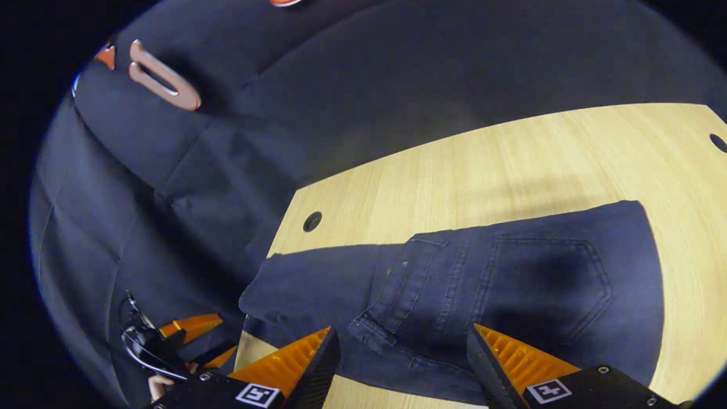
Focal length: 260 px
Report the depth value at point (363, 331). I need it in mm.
258

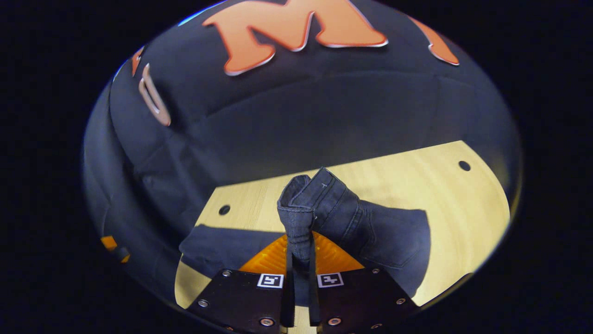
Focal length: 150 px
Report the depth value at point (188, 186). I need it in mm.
536

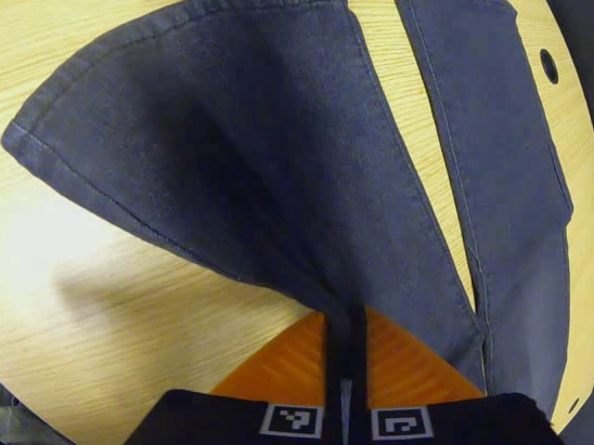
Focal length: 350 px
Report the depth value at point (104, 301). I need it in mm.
142

